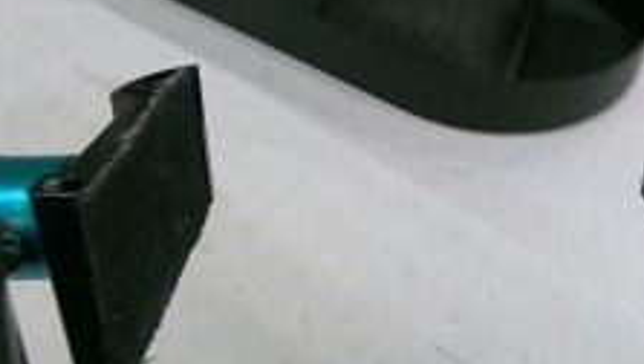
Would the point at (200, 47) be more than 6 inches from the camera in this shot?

Yes

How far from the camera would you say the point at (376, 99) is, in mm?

263 millimeters

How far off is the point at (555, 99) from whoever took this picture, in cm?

24 centimeters

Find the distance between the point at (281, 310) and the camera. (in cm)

21 centimeters

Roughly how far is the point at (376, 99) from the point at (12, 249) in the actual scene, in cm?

20 centimeters

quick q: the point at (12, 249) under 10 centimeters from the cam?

Yes

